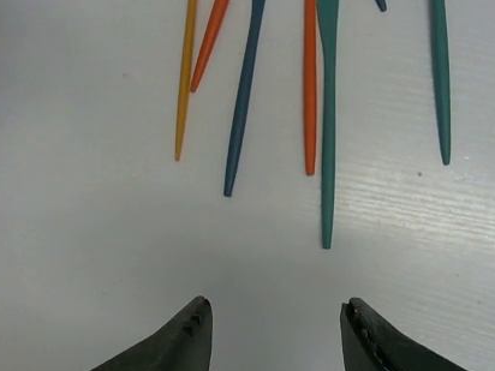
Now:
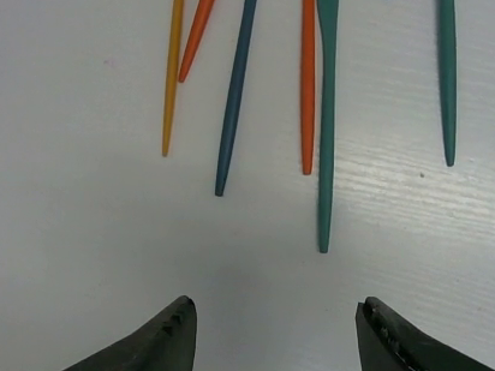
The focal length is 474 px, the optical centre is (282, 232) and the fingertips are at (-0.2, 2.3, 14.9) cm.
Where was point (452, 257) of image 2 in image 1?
[450, 252]
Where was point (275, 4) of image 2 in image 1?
[279, 18]
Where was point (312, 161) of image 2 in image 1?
[315, 162]
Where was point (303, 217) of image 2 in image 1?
[306, 216]
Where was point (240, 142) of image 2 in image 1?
[248, 144]
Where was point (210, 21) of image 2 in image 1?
[220, 34]
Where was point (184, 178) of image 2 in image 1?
[194, 181]
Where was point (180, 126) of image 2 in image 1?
[191, 133]
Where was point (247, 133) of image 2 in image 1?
[253, 137]
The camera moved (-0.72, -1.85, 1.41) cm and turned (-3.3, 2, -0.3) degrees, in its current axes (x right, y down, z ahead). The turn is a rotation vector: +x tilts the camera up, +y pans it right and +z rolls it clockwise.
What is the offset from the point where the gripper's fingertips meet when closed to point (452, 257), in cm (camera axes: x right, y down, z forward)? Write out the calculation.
Match in image 1: (450, 252)
Lens distortion: small
Corrected for the turn = (450, 252) rotated by (3.3, -2, 0.3) degrees = (431, 225)
Disparity in y = 225 - 257 = -32 px
Pixels from centre = 225 - 232 = -7 px
Depth = (focal length · move down - pixels from centre · move ahead) / disparity = (474 · (-1.85) - (-7) · 1.41) / (-32) = (-876.9 - (-9.87)) / (-32) = -867.03 / (-32) = 27.1 cm
Right of the camera = (x - centre x) · depth / focal length = (452 - 282) · 27.1 / 474 = 9.7 cm
Down from the camera = (y - centre y) · depth / focal length = (257 - 232) · 27.1 / 474 = 1.4 cm
Offset = (right, down, depth) - fingertips = (9.7, 1.4, 27.1) - (-0.2, 2.3, 14.9) = (9.9, -0.9, 12.2) cm
Would closing now pinch that exact spot? no
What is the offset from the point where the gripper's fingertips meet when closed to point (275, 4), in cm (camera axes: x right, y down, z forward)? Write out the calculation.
Match in image 1: (279, 18)
Lens distortion: small
Corrected for the turn = (279, 18) rotated by (3.3, -2, 0.3) degrees = (263, -16)
Disparity in y = -16 - 4 = -20 px
Pixels from centre = -16 - 232 = -248 px
Depth = (focal length · move down - pixels from centre · move ahead) / disparity = (474 · (-1.85) - (-248) · 1.41) / (-20) = (-876.9 - (-349.68)) / (-20) = -527.22 / (-20) = 26.4 cm
Right of the camera = (x - centre x) · depth / focal length = (275 - 282) · 26.4 / 474 = -0.4 cm
Down from the camera = (y - centre y) · depth / focal length = (4 - 232) · 26.4 / 474 = -12.7 cm
Offset = (right, down, depth) - fingertips = (-0.4, -12.7, 26.4) - (-0.2, 2.3, 14.9) = (-0.2, -15.0, 11.5) cm
Would closing now pinch that exact spot? no
